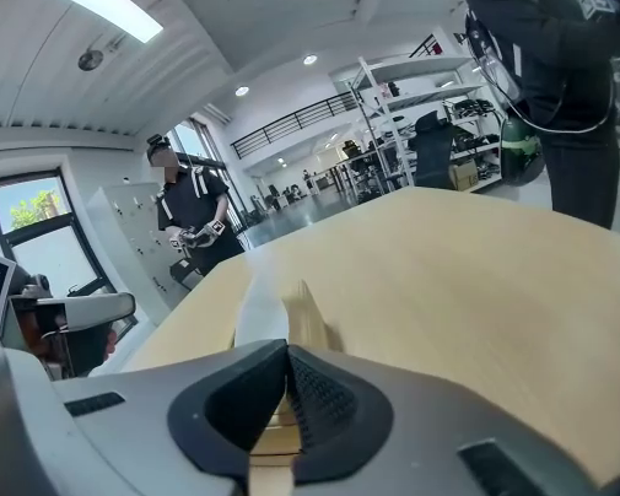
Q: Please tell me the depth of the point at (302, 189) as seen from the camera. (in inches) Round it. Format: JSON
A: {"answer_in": 211}
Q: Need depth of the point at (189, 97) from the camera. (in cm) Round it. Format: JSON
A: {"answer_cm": 174}
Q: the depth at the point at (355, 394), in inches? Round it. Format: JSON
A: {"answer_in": 3}
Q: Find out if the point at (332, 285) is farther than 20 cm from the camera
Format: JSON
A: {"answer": true}
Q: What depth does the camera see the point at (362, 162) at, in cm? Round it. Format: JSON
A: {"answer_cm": 413}
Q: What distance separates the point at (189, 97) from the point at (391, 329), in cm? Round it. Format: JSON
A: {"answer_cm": 307}
